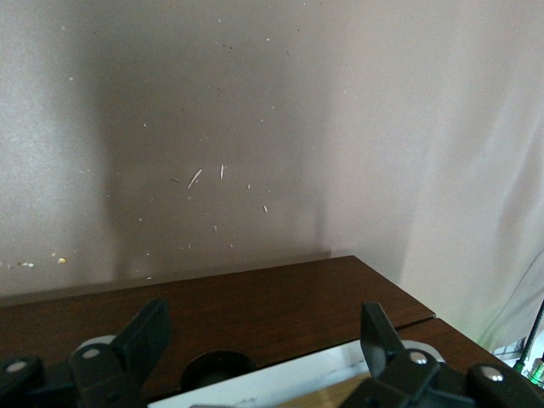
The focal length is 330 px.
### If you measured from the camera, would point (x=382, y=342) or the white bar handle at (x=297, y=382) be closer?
point (x=382, y=342)

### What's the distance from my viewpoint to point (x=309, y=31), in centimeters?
24.6

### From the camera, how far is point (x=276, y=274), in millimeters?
279

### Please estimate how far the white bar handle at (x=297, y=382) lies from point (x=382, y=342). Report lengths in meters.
0.053

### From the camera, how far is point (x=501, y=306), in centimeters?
51.3

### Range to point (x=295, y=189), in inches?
11.2

